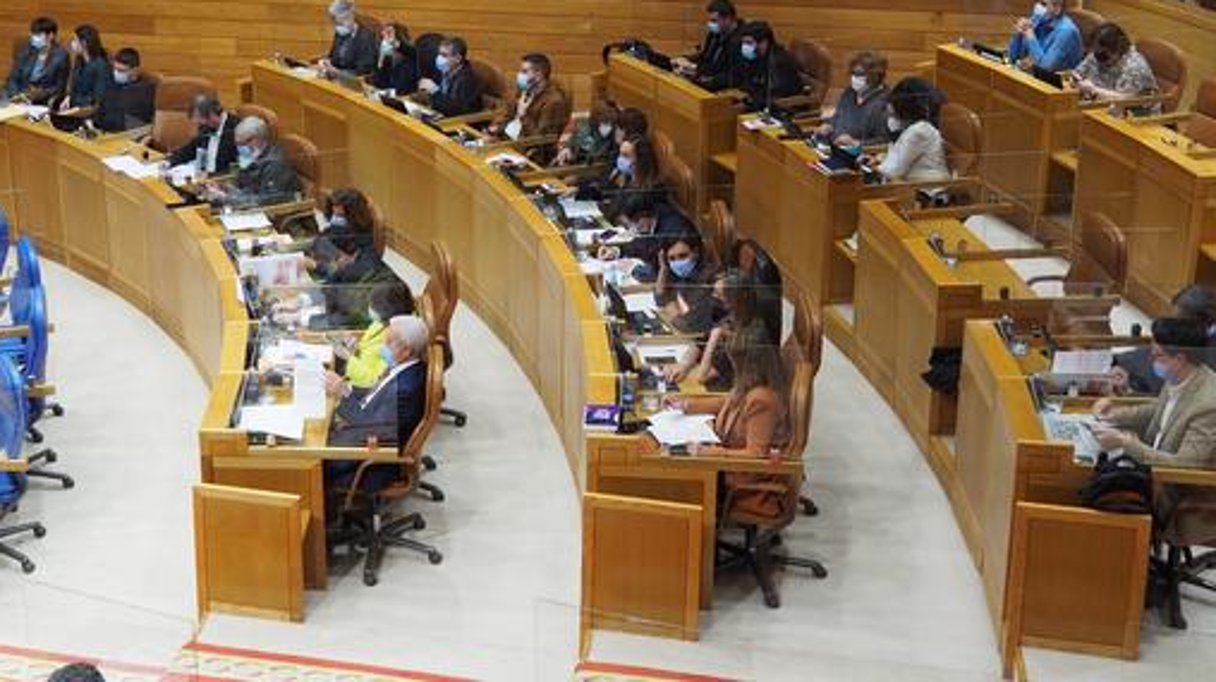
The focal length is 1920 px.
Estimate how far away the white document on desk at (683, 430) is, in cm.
758.6
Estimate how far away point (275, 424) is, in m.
7.930
